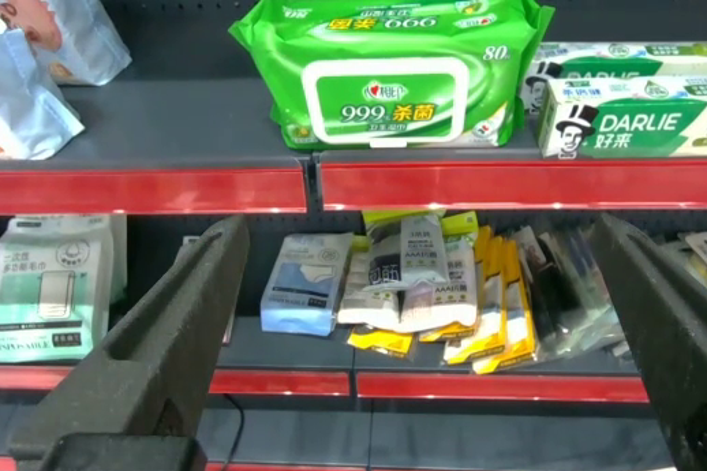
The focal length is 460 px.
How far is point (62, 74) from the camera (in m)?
0.476
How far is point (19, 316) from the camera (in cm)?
75.5
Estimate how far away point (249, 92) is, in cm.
47.1
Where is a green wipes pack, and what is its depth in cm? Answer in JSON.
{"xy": [392, 75], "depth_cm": 31.5}
